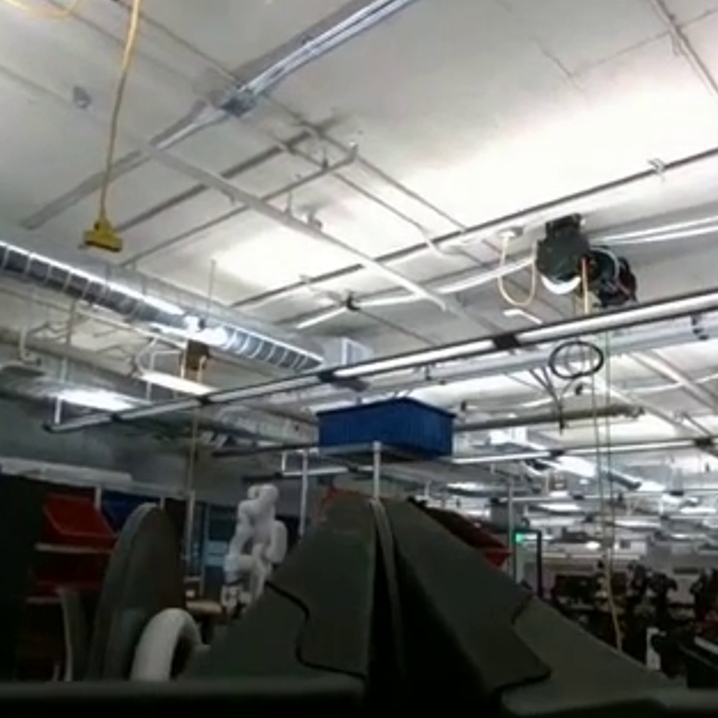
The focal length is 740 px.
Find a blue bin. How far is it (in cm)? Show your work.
Location: (402, 423)
Opposite edges: (319, 419), (452, 431)
Span in pixels = √((452 - 319)² + (431 - 419)²) = 134 px
Actual span ≈ 61.6 cm
Depth = focal length × actual span / span in pixels = 740 × 61.6 / 134 = 340.2 cm
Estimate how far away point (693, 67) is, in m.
2.737
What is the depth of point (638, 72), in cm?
278.4
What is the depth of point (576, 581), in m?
5.262
